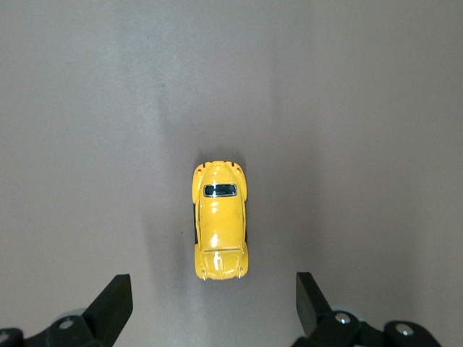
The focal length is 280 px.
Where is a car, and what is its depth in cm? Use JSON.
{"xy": [219, 230], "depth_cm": 22.1}
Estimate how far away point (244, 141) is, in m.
0.251
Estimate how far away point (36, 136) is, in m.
0.234
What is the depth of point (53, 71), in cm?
22.8
